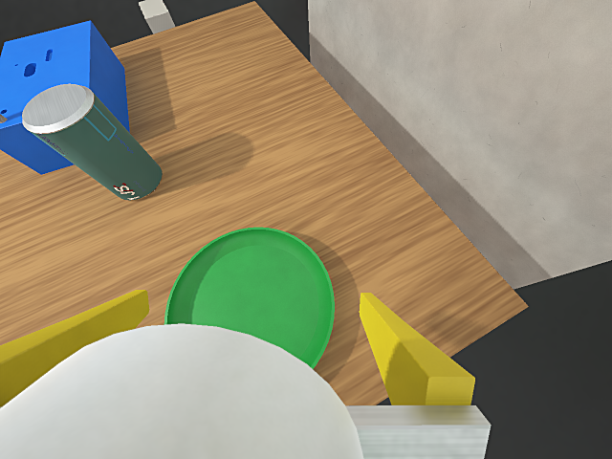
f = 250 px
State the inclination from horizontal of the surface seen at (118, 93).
~90 deg

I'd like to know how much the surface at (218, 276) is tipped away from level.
~0 deg

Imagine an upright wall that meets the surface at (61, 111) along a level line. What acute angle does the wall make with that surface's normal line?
~0 deg

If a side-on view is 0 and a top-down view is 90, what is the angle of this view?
~65 deg

